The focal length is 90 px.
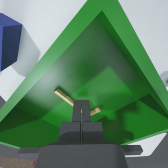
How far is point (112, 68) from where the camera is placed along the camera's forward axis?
121 mm

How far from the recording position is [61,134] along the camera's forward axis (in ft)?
0.31

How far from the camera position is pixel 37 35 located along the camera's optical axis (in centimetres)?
10.0

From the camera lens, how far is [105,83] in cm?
13.5

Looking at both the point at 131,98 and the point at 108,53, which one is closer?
the point at 108,53

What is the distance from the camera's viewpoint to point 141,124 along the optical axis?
12.9 cm

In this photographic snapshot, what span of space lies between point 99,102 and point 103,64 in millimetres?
71

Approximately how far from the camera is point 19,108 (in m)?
0.17

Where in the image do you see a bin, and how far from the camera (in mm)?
[90,80], 131 mm

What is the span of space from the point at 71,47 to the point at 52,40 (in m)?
0.02

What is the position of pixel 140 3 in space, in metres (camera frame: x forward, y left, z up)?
(0.085, -0.052, 0.075)

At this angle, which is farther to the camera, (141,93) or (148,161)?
(148,161)

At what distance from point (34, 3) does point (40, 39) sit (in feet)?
0.10

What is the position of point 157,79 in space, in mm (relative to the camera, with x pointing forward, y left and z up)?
(67, -53, 4)

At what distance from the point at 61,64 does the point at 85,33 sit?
0.150ft

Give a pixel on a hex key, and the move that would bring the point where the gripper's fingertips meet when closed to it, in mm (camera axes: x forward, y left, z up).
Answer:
[71, 101], offset (3, 16, 0)

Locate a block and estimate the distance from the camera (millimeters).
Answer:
(9, 40), 86 millimeters

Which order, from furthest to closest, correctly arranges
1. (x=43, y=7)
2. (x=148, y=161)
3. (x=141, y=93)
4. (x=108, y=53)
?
(x=148, y=161) > (x=141, y=93) > (x=108, y=53) > (x=43, y=7)

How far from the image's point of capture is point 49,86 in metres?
0.14

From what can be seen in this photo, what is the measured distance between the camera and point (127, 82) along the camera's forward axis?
134 mm
